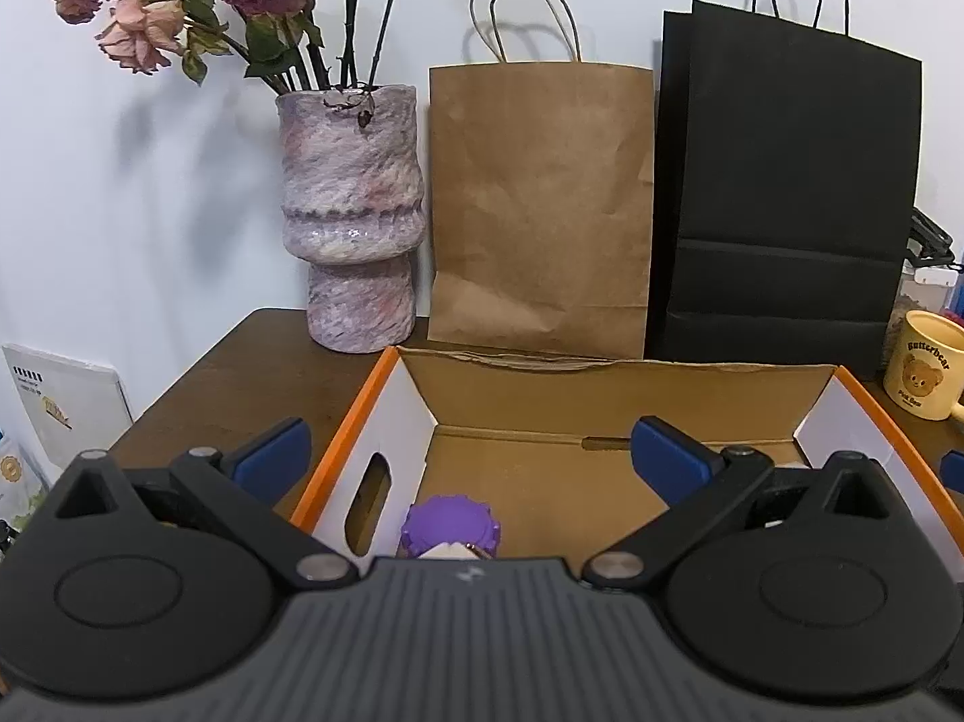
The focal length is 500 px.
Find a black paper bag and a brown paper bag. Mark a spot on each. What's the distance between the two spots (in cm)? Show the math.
Black paper bag: at (787, 140), depth ≈ 34.7 cm
Brown paper bag: at (540, 153), depth ≈ 42.9 cm
Offset in the image plane ≈ 20.3 cm
Depth offset = 42.9 - 34.7 = 8.2 cm
Distance = √(offset in the image plane² + depth offset²) = √(20.3² + 8.2²) = 21.9 cm
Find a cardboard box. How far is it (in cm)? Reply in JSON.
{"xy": [525, 435], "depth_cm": 35.0}
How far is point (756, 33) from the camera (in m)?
0.323
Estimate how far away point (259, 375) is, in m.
0.428
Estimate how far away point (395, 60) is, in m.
0.468
